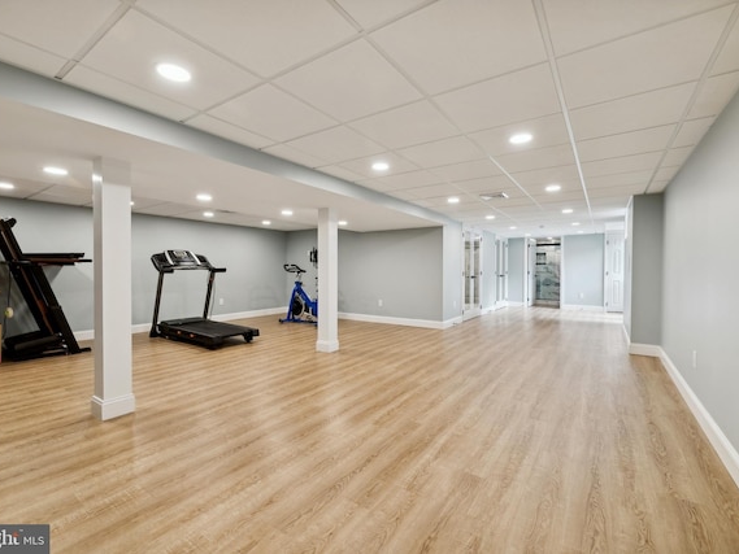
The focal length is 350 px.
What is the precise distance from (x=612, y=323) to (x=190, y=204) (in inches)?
350

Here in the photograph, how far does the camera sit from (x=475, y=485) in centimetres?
197

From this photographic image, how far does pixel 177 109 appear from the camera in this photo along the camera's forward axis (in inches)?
97.4

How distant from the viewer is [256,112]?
250 centimetres

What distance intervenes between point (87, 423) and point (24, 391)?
1.42 m

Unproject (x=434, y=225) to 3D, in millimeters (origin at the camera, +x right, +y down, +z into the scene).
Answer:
(1370, -1085, 7254)

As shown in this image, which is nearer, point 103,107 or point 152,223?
point 103,107

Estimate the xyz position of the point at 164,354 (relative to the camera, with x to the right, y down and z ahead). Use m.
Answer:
(-2.92, 1.11, 5.02)

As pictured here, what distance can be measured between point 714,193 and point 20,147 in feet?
17.3

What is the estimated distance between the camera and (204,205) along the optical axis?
5.46 m

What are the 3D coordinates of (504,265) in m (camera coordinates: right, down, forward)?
(4.59, -0.39, 11.69)

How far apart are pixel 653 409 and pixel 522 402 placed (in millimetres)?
1121

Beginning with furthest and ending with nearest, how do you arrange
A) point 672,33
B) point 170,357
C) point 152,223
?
1. point 152,223
2. point 170,357
3. point 672,33

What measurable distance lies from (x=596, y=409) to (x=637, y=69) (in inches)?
104

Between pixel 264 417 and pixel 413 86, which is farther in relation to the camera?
pixel 264 417

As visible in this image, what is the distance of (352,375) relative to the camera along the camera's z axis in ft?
13.2

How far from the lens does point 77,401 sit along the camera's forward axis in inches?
128

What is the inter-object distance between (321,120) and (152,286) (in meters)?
6.19

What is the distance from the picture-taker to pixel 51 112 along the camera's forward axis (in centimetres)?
211

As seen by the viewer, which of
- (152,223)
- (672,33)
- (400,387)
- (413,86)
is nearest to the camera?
(672,33)

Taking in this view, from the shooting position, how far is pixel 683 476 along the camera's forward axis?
205 centimetres

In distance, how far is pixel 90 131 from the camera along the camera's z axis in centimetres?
239

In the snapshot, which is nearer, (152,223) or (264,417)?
(264,417)
